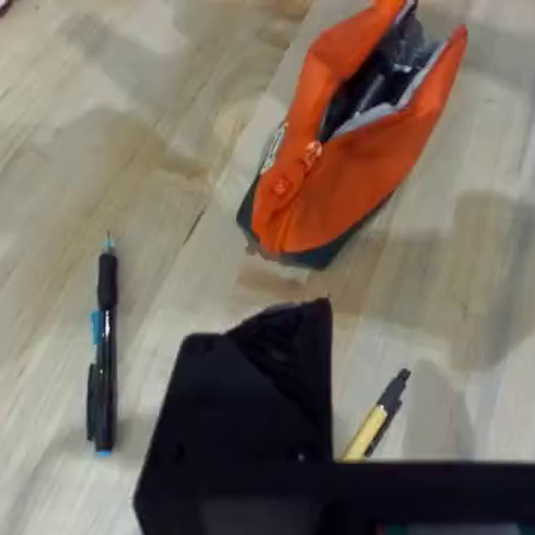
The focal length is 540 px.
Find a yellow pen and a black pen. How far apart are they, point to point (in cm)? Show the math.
Yellow pen: at (382, 415), depth ≈ 36.2 cm
Black pen: at (101, 388), depth ≈ 33.5 cm
Gap in the image plane ≈ 17.8 cm
Depth gap = 36.2 − 33.5 = 2.7 cm
Straight-line distance = √(gap in the image plane² + depth gap²) = √(17.8² + 2.7²) = 18.0 cm
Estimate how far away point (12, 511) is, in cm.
31.1
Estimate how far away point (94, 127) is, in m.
0.407
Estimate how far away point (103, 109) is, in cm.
41.3
